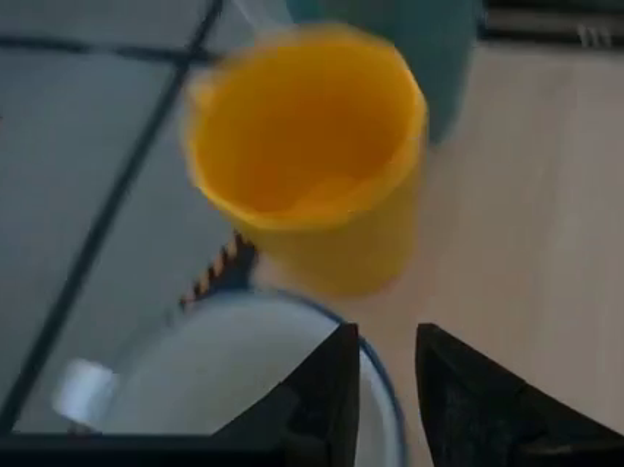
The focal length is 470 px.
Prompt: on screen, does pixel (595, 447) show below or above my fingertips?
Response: Below

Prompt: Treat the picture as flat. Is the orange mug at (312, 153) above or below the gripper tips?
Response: Above

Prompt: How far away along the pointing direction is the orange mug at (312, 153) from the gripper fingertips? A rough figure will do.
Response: 14 centimeters

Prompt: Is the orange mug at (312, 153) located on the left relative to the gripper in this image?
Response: Yep

